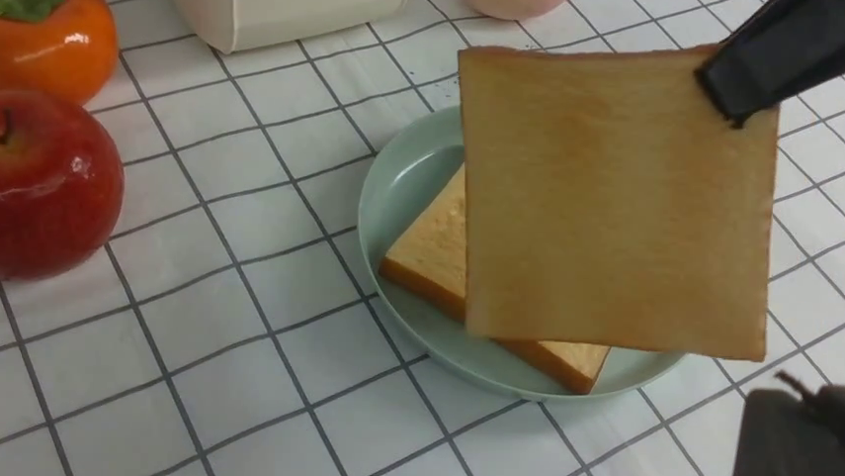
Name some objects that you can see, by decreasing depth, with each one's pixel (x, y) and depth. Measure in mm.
1. light green plate: [419, 161], 490 mm
2. bread slice: [428, 260], 433 mm
3. bread slice: [610, 202], 327 mm

